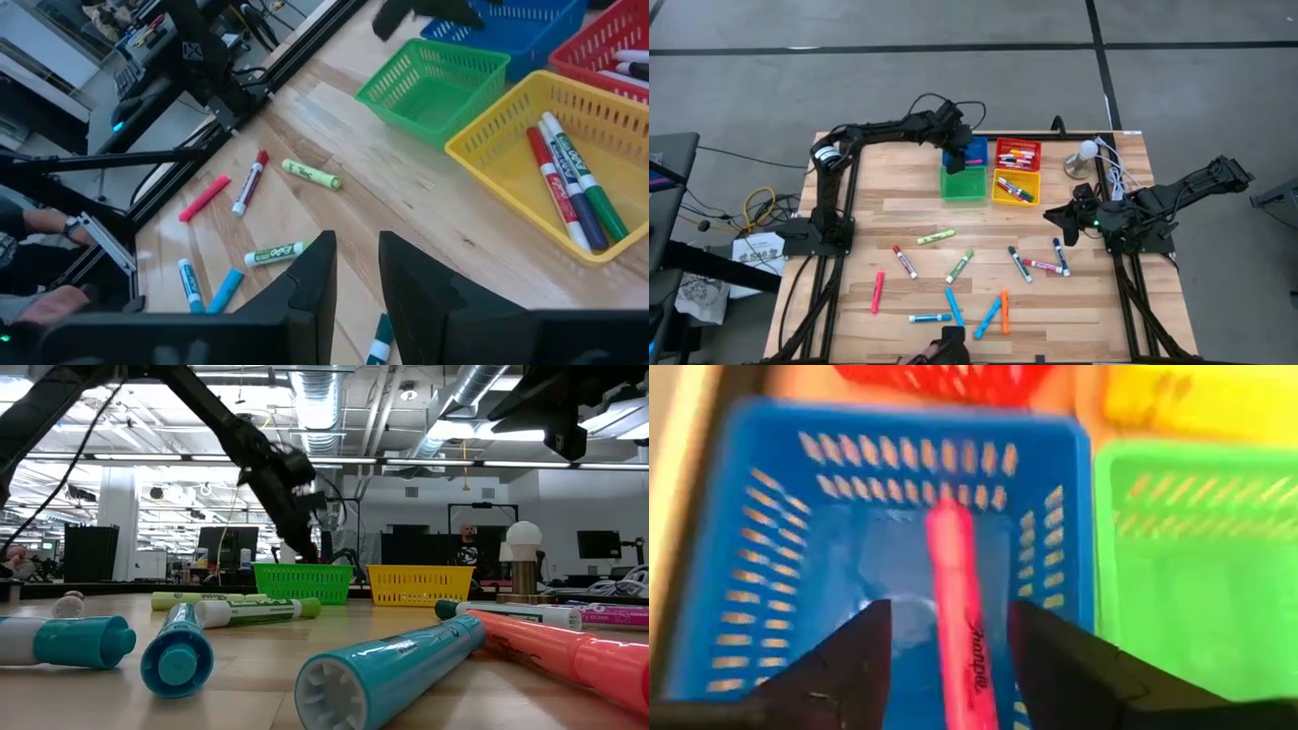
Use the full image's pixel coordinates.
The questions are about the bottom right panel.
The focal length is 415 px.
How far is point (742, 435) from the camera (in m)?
0.13
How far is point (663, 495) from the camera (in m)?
0.18
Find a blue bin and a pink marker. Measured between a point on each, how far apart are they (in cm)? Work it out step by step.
Blue bin: pixel (761, 571), depth ≈ 14.9 cm
Pink marker: pixel (954, 620), depth ≈ 15.1 cm
Offset in the image plane ≈ 7.2 cm
Depth offset = 15.1 − 14.9 = 0.2 cm
Straight-line distance = √(offset in the image plane² + depth offset²) = √(7.2² + 0.2²) = 7.2 cm
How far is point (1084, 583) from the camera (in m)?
0.11
